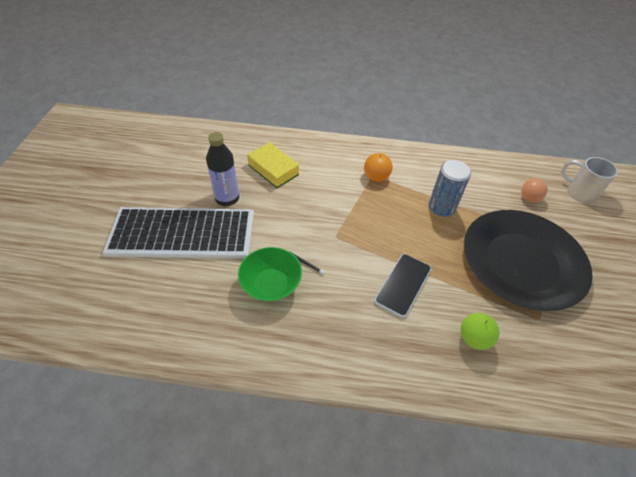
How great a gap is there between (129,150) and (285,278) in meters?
0.57

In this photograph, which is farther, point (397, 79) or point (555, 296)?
point (397, 79)

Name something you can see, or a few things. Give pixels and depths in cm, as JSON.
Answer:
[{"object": "phone", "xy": [403, 285], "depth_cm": 86.7}, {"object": "keyboard", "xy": [180, 233], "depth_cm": 92.2}, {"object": "ball", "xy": [534, 190], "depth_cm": 99.8}, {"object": "sponge", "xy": [273, 164], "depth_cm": 103.6}]

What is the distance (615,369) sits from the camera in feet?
2.56

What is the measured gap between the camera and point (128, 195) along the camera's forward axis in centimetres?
101.0

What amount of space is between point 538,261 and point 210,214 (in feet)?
2.38

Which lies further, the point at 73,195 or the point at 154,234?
the point at 73,195

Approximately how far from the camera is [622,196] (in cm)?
106.1

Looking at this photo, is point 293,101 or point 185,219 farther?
point 293,101

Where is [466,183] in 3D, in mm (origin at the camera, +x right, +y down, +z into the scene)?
(319, -119, 919)

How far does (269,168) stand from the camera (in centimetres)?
102.7

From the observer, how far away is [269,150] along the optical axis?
3.506 ft

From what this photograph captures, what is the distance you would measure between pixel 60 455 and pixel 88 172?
0.91 metres

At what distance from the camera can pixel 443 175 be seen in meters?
0.92

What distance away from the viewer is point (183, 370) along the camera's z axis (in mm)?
753

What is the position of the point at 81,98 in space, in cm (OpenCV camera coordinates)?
(-137.6, -81.2, 248.7)

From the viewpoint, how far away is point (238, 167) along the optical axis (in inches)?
42.58

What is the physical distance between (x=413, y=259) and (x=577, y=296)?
32.8cm
